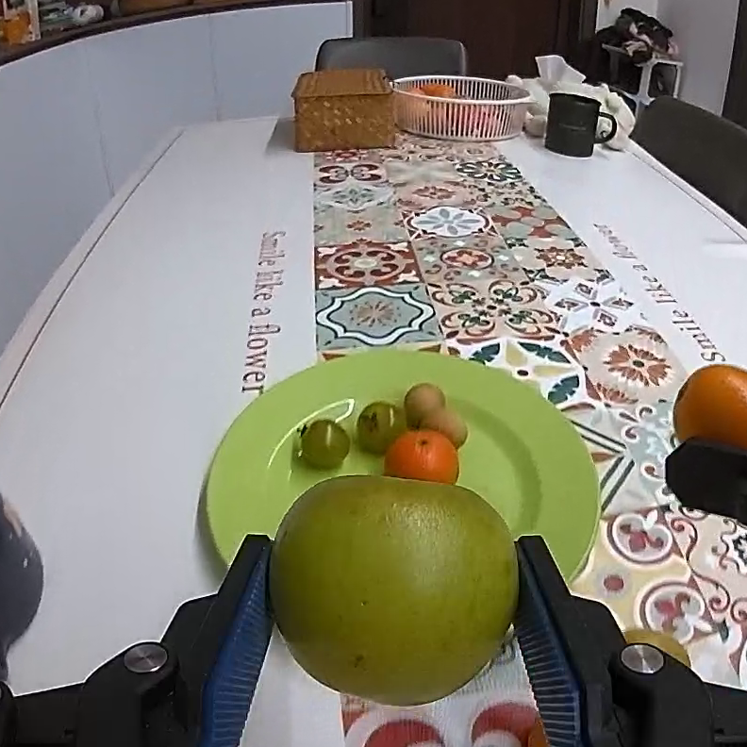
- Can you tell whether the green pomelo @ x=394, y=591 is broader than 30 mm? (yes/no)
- Yes.
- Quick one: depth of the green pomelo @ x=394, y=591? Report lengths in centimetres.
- The depth is 9.0 cm.
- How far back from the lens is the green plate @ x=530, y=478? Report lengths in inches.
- Its depth is about 12.9 in.
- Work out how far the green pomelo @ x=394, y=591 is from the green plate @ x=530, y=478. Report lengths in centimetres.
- roughly 25.0 cm
